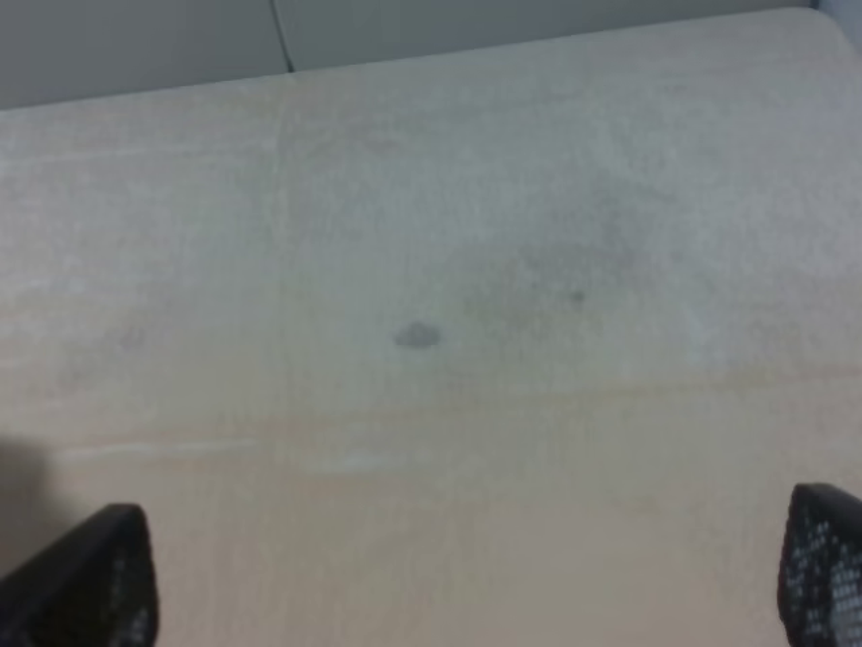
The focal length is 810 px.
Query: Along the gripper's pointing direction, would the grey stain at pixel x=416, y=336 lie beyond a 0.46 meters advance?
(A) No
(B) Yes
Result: A
